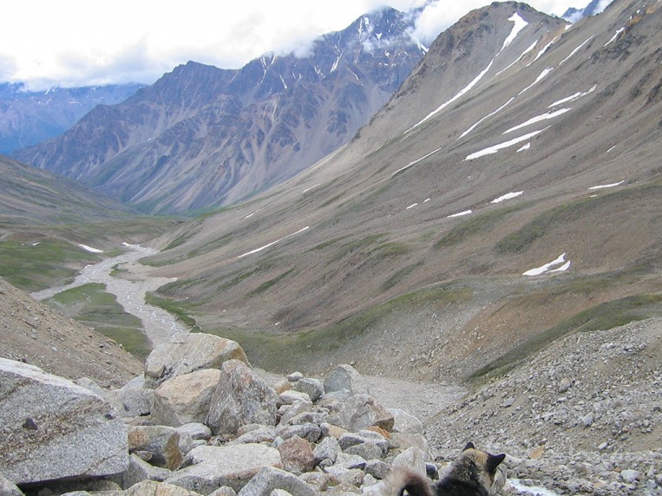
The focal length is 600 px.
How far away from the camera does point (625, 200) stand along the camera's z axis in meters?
61.4

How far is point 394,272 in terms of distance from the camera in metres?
74.5

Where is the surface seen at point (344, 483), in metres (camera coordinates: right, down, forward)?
(0.25, 4.14, 10.24)

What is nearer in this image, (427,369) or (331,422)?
(331,422)

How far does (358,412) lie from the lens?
16.4 m

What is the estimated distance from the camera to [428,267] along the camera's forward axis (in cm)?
7104

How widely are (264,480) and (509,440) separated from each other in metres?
16.2

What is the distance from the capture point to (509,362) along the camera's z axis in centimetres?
3812

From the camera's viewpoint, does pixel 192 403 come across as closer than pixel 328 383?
Yes

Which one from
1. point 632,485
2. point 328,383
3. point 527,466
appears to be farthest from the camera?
point 328,383

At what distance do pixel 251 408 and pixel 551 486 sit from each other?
799 cm

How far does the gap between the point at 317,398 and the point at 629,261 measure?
138ft

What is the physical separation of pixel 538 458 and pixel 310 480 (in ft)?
34.3

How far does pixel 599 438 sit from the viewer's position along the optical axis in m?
18.8

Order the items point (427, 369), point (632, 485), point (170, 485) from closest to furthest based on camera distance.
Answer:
point (170, 485) → point (632, 485) → point (427, 369)

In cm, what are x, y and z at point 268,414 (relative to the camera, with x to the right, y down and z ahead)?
(-155, 420, 1498)

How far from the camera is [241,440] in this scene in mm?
12418

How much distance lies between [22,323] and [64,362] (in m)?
3.67

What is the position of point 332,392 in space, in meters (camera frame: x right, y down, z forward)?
(0.09, 5.31, 21.62)

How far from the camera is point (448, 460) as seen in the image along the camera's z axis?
16.4 metres

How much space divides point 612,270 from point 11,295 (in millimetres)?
44119

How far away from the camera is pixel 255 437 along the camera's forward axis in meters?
12.7

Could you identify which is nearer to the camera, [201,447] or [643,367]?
[201,447]
